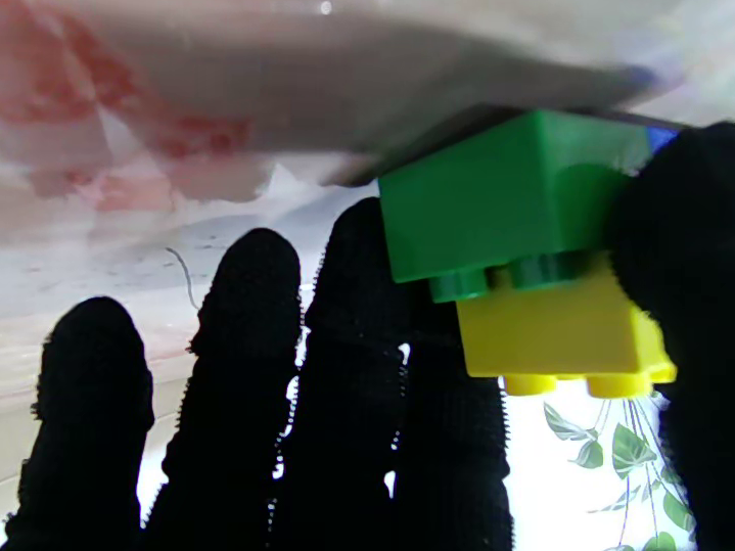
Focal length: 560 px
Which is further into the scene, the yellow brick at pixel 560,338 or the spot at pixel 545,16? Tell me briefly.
Looks like the yellow brick at pixel 560,338.

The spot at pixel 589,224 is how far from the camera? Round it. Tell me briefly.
8 centimeters, roughly.

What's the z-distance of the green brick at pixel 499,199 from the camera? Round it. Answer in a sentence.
It's roughly 9 centimeters from the lens.

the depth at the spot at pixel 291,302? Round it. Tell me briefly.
Roughly 10 centimeters from the viewpoint.

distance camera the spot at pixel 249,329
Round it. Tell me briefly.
Looks like 10 centimeters.

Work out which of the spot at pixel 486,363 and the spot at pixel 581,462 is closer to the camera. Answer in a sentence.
The spot at pixel 486,363 is nearer the lens.

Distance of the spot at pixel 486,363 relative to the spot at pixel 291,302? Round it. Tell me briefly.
Best guess: 4 centimeters.

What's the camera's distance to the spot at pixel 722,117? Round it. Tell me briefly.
About 12 centimeters.

